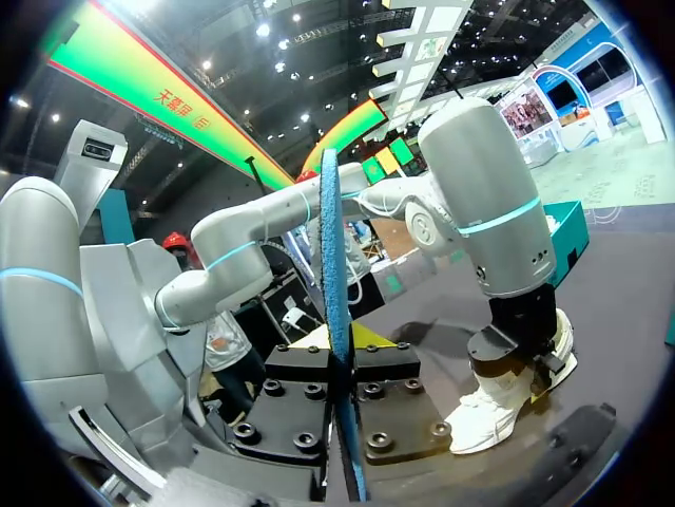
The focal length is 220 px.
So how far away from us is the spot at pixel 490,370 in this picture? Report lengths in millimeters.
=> 168 mm
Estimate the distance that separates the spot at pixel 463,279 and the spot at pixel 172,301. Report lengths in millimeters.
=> 952 mm
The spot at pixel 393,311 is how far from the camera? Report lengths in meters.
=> 0.917 m
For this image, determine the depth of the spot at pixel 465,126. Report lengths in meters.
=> 0.148 m
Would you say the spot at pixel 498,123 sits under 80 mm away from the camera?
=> no
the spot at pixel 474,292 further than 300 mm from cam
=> yes
